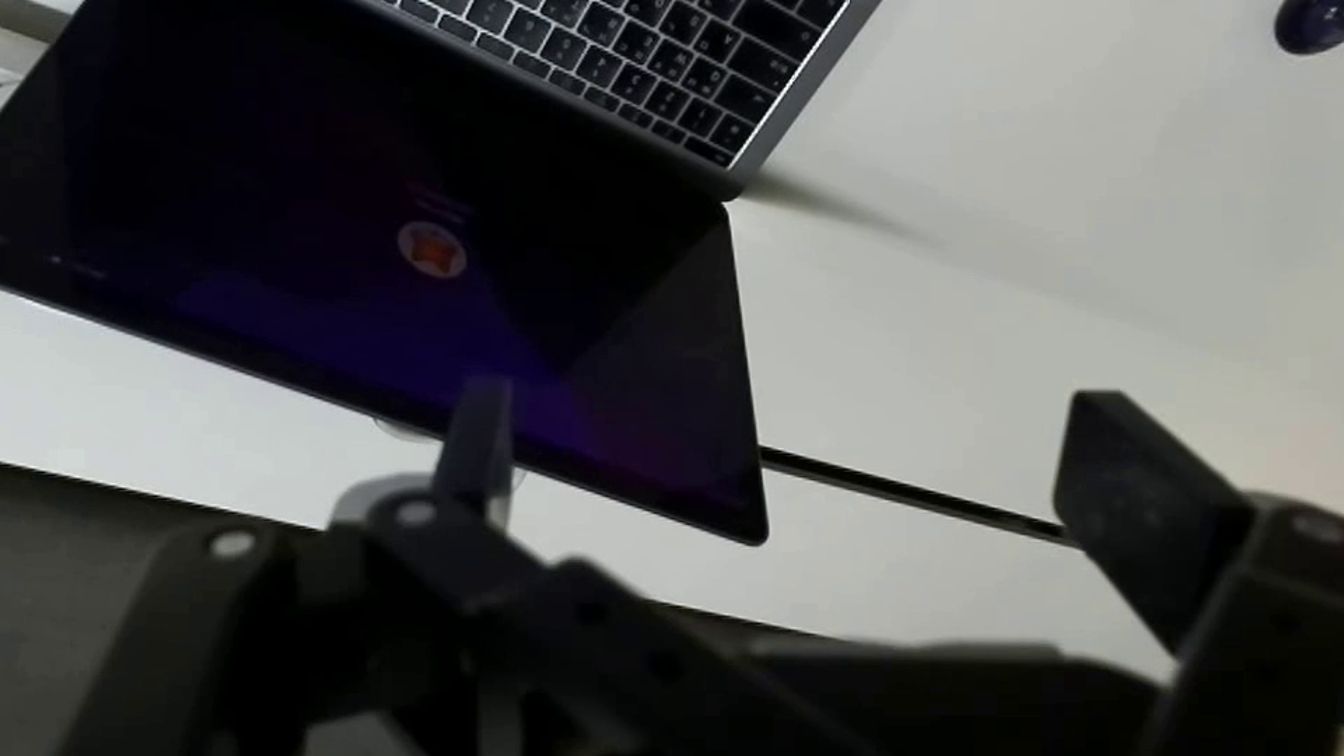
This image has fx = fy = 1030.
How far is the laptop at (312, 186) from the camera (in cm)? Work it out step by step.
True span ≈ 30.1 cm
Opposite edges: (18, 85), (743, 334)
Span in the image = sqrt((743 - 18)^2 + (334 - 85)^2) = 767 px
Depth = focal length * true span / span in the image = 1030 * 30.1 / 767 = 40.4 cm
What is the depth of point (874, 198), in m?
0.55
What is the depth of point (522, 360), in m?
0.39
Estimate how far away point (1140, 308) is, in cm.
61.7
